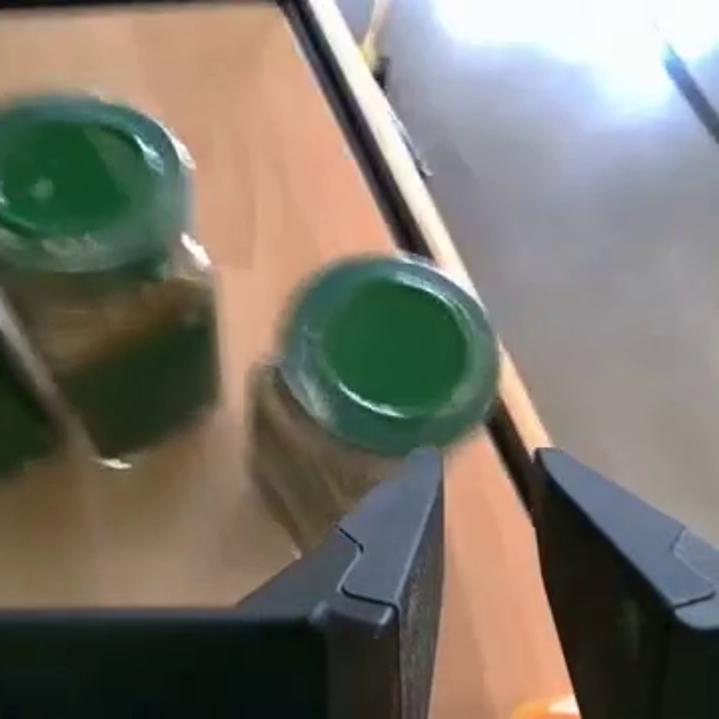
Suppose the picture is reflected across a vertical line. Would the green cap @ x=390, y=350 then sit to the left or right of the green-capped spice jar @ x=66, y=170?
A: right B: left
B
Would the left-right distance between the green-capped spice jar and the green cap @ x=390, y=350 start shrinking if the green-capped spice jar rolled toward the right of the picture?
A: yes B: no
A
